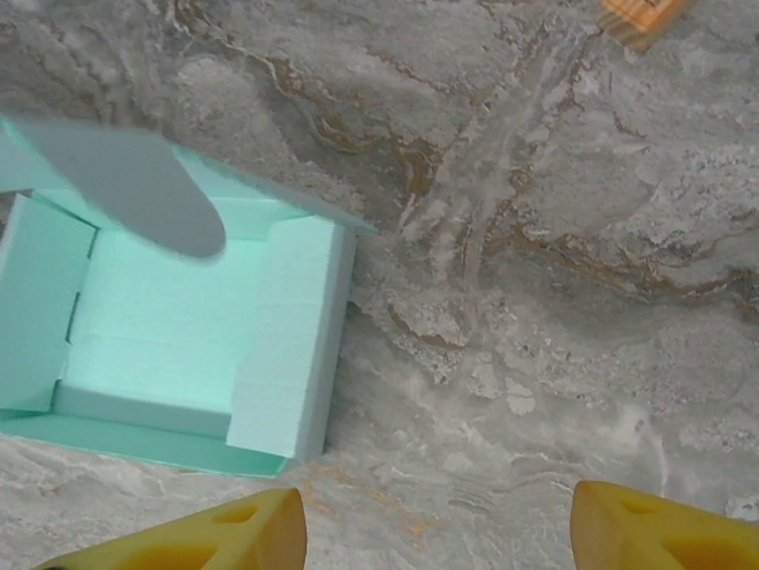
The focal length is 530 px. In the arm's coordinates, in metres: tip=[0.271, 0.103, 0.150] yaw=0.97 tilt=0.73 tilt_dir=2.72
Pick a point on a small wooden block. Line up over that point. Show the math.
Small wooden block: at (635, 15)
Going straight down, the gripper lands at: (490, 480)
Offset right in the picture ≈ 0.079 m
Offset up in the picture ≈ 0.206 m
Picture right, in the arm's axes = (cos(yaw), sin(yaw)) = (cos(0.97), sin(0.97)) = (0.565, 0.825)
Picture up, in the arm's axes = (-sin(yaw), cos(yaw)) = (-0.825, 0.565)
Move = offset right × picture right + offset up × picture up = 0.079 × (0.565, 0.825) + 0.206 × (-0.825, 0.565) = (-0.125, 0.182) m
Goal = tip + move = (0.271, 0.103) + (-0.125, 0.182) = (0.146, 0.285) m
Length of the move = √((-0.125)² + 0.182²) = 0.221 m
Lined up before the move (within 0.02 m)? 0.221 ≥ 0.02, so no
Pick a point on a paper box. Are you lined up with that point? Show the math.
Paper box: at (175, 285)
Going straight down, the gripper lands at: (490, 480)
Offset right in the picture ≈ -0.153 m
Offset up in the picture ≈ 0.096 m
Picture right, in the arm's axes = (cos(yaw), sin(yaw)) = (cos(0.97), sin(0.97)) = (0.565, 0.825)
Picture up, in the arm's axes = (-sin(yaw), cos(yaw)) = (-0.825, 0.565)
Move = offset right × picture right + offset up × picture up = -0.153 × (0.565, 0.825) + 0.096 × (-0.825, 0.565) = (-0.166, -0.072) m
Goal = tip + move = (0.271, 0.103) + (-0.166, -0.072) = (0.105, 0.031) m
Length of the move = √((-0.166)² + (-0.072)²) = 0.181 m
Lined up (within 0.02 m)? 0.181 ≥ 0.02, so no
